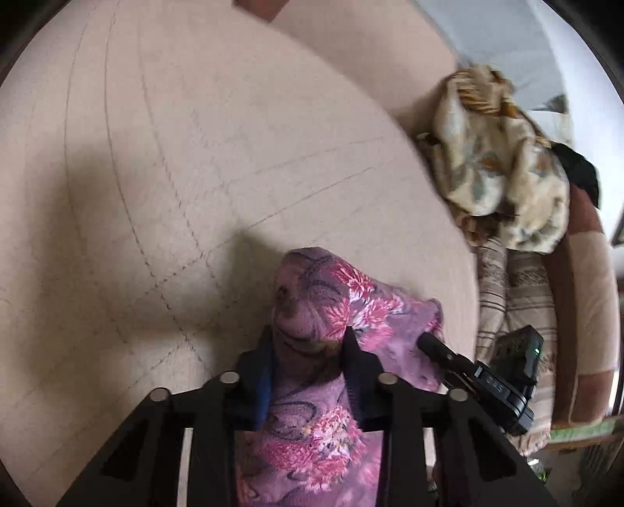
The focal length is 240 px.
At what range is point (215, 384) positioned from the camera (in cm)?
7.1

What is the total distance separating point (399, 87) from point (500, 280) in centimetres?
54.3

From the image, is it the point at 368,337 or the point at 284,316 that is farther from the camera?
the point at 368,337

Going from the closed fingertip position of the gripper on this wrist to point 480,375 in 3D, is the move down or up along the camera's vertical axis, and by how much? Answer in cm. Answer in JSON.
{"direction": "down", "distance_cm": 6.0}

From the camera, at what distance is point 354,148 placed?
25.6cm

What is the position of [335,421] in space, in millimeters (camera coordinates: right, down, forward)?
(14, 77, 102)

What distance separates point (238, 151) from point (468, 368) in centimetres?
26.6

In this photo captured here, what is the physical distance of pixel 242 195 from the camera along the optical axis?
6.07 inches

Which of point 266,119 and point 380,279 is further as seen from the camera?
point 380,279

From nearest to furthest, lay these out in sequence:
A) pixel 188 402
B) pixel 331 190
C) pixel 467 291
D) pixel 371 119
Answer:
pixel 188 402
pixel 331 190
pixel 371 119
pixel 467 291

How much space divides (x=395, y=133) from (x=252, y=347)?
0.414 metres

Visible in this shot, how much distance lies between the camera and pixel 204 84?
0.473 feet

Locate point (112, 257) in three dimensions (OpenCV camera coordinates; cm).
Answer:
(-10.2, -0.5, 9.6)

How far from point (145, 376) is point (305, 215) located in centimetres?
15.9

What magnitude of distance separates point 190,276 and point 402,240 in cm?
24.8

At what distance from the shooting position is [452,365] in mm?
184

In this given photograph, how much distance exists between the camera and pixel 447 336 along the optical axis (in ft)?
1.098

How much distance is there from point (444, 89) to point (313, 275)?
1.600 feet

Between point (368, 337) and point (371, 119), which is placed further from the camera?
point (371, 119)

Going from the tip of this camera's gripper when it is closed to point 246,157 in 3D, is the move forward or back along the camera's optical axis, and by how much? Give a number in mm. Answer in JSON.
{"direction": "forward", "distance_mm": 31}

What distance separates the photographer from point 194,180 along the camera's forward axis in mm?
133

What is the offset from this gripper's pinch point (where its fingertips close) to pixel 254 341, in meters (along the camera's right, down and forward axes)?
(-0.032, 0.011, 0.010)

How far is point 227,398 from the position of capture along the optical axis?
67mm

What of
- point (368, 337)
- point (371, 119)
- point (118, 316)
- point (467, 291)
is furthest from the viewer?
point (467, 291)

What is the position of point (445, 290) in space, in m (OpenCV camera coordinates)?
(0.230, 0.039, 0.352)

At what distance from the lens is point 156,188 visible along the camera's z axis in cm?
11.7

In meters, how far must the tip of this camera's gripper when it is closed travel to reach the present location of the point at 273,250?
0.060
